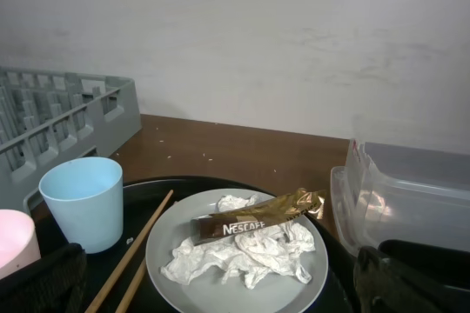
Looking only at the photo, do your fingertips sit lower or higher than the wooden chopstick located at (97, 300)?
higher

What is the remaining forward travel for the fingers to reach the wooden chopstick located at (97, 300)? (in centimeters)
10.0 cm

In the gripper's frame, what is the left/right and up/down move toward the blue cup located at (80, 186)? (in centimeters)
left: 15.8 cm, down: 9.3 cm

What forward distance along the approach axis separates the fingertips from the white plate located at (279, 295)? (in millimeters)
116 mm

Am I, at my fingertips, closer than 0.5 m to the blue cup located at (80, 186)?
yep

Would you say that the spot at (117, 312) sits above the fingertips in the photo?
nope

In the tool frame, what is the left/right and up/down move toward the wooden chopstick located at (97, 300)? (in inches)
left: 4.2 in, down: 5.9 in

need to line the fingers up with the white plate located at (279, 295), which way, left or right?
right

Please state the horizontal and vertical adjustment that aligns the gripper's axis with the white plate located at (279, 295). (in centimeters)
right: 5.7 cm, down: 15.9 cm

